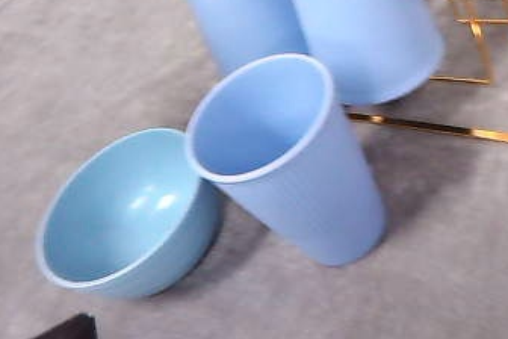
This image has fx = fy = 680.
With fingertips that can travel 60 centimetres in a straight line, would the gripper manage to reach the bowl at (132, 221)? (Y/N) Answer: Y
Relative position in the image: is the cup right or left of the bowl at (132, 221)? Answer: right
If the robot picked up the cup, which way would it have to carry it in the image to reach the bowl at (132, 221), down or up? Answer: down
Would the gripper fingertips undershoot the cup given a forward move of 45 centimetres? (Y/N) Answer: N
